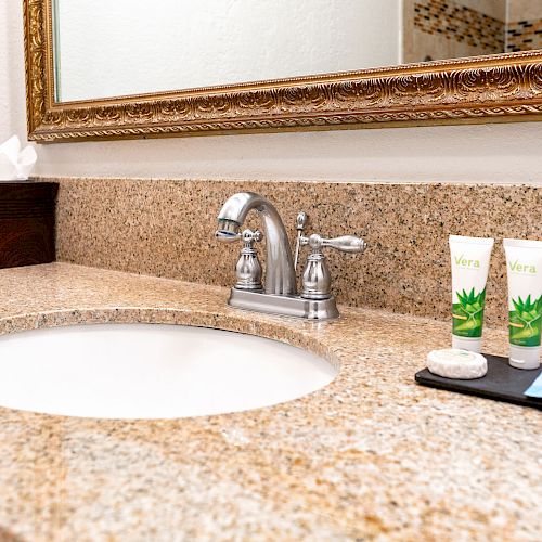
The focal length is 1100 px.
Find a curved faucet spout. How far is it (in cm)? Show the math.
Location: (271, 234)
Edges: (233, 195), (295, 292)
Size in pixels = √((295 - 233)² + (292 - 195)²) = 115 px
Real size ≈ 14.3 cm
Distance from the camera = focal length · real size / size in pixels = 1100 · 14.3 / 115 = 136.8 cm
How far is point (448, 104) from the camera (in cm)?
127.7
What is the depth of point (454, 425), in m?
0.999
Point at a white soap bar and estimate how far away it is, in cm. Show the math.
Location: (456, 363)
Edges: (427, 360), (487, 368)
Size in pixels = √((487 - 427)² + (368 - 360)²) = 61 px
Real size ≈ 6.0 cm
Distance from the camera = focal length · real size / size in pixels = 1100 · 6.0 / 61 = 108.2 cm
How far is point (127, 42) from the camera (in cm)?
166.1
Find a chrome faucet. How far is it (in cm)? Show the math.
Location: (280, 261)
Edges: (222, 207), (337, 317)
Size in pixels = √((337 - 222)² + (317 - 207)²) = 159 px
Real size ≈ 19.8 cm
Distance from the camera = focal length · real size / size in pixels = 1100 · 19.8 / 159 = 137.0 cm
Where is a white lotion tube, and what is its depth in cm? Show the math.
Location: (468, 289)
Edges: (466, 349), (470, 237)
Size in pixels = √((470 - 466)² + (349 - 237)²) = 112 px
Real size ≈ 11.8 cm
Distance from the camera = focal length · real size / size in pixels = 1100 · 11.8 / 112 = 115.9 cm
